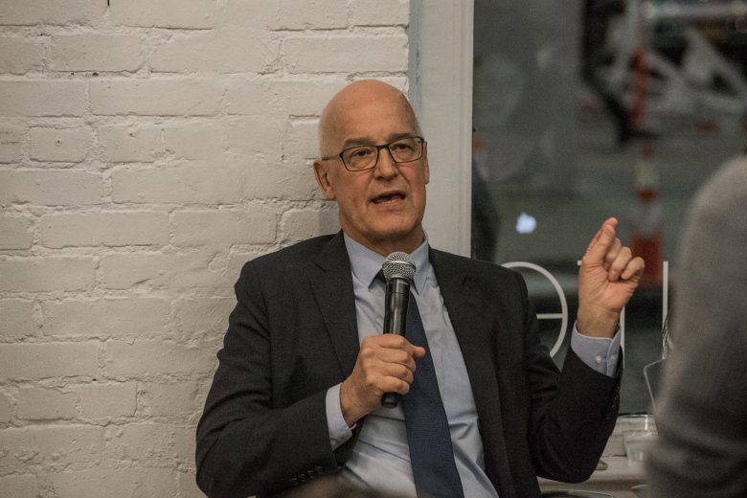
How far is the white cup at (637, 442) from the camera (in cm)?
589.8
